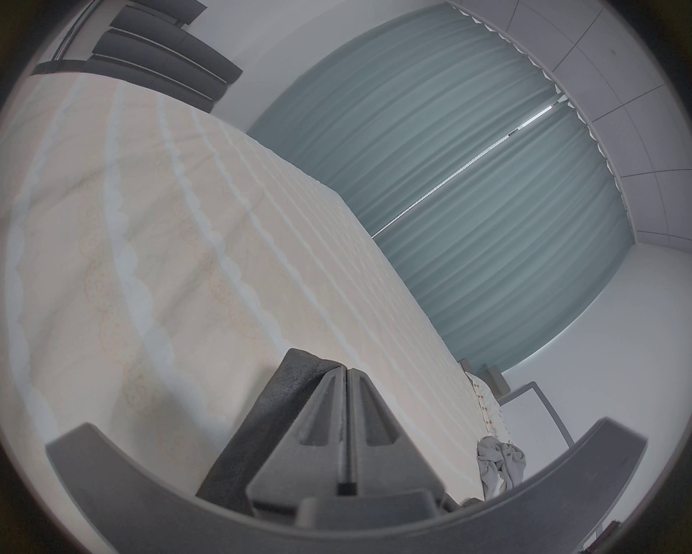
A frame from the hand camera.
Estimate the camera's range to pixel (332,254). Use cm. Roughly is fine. ~35 centimeters.
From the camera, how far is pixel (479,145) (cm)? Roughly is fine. ~105 centimeters.
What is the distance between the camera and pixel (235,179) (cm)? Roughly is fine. ~22 centimeters.
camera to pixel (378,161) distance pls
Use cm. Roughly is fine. ~131 centimeters.
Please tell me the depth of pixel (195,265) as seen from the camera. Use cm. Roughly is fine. ~11 centimeters.
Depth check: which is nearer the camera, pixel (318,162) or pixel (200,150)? Pixel (200,150).
